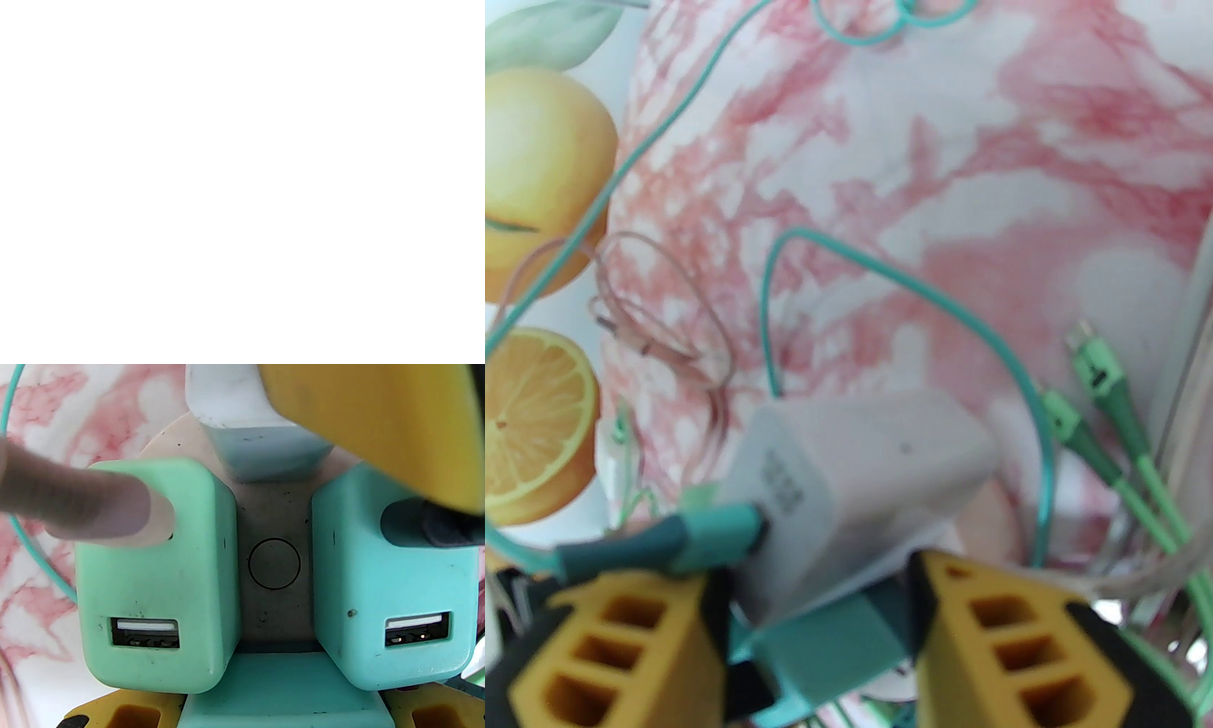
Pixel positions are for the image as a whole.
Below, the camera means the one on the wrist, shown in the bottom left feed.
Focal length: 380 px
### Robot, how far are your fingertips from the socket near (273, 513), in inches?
1.7

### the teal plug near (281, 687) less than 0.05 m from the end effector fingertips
Yep

